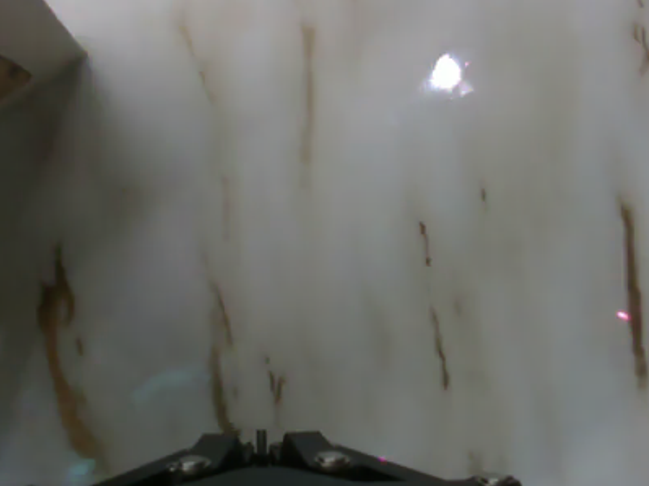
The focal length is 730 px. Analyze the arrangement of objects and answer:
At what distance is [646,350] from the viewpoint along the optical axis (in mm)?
363

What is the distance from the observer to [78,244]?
13.85 inches

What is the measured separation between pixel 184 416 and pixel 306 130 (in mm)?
151

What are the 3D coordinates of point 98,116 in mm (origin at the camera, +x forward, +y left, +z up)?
(359, 112, 63)

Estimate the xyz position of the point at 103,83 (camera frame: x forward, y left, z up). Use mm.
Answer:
(360, 110, 80)

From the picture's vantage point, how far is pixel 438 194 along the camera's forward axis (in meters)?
0.364

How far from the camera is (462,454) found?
1.162 feet

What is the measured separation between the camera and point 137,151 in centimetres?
35.8

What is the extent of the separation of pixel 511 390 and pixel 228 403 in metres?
0.135

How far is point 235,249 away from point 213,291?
2.3 cm

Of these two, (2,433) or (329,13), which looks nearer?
(2,433)

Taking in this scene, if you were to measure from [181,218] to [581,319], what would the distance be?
199mm

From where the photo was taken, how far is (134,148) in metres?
0.358

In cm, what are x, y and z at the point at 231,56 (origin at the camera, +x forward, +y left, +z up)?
(36.5, 4.6, 9.4)

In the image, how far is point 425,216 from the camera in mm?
362

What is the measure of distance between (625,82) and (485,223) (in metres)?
0.099

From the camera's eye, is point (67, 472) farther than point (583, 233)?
No

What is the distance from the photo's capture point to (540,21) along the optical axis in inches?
14.73

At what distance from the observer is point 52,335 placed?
1.139ft

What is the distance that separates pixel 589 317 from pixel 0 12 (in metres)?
0.289
